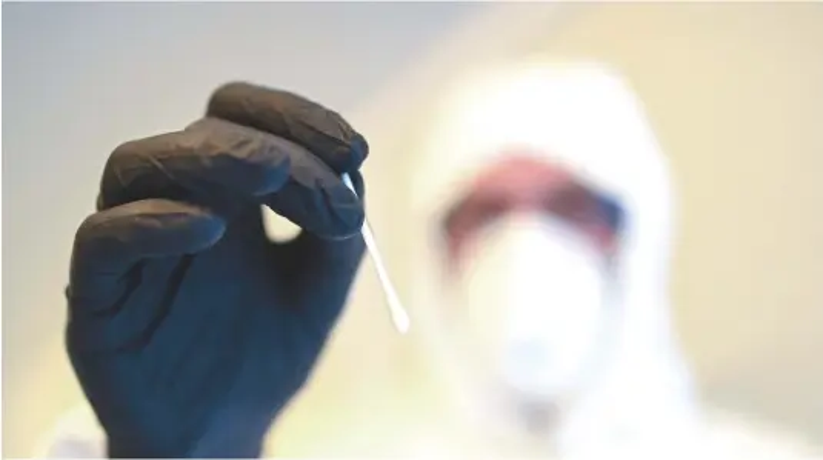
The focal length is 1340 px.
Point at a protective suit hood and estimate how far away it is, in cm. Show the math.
Position in the image: (602, 163)
Edges: (497, 68), (663, 443)
Size in the image = sqrt((663 - 497)^2 + (443 - 68)^2) = 410 px
Actual size ≈ 32.9 cm
Depth = focal length * actual size / size in the image = 1340 * 32.9 / 410 = 107.5 cm
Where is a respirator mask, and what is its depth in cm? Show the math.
Position in the image: (529, 311)
Edges: (520, 410), (539, 214)
Size in the image = sqrt((539 - 520)^2 + (410 - 214)^2) = 197 px
Actual size ≈ 15.0 cm
Depth = focal length * actual size / size in the image = 1340 * 15.0 / 197 = 102.0 cm
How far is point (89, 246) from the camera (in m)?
0.71
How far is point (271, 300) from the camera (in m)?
0.82
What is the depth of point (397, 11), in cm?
112.9
